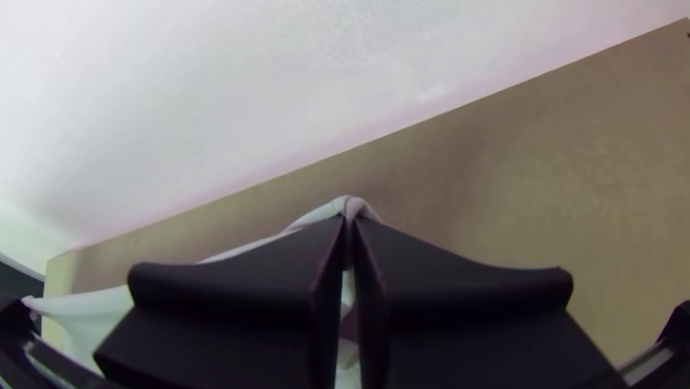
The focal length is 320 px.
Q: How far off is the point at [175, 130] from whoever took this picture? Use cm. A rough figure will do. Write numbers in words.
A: twenty-two centimetres
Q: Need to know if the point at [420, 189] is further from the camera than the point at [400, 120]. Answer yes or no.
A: no
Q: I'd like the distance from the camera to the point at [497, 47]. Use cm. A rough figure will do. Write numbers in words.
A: eighteen centimetres
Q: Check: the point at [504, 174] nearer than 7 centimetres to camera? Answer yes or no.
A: no
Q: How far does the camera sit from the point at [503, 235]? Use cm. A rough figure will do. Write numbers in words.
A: fifteen centimetres
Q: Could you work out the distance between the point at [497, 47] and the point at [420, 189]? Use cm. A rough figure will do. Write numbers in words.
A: twelve centimetres
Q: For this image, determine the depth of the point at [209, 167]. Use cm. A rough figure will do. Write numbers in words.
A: twenty-six centimetres
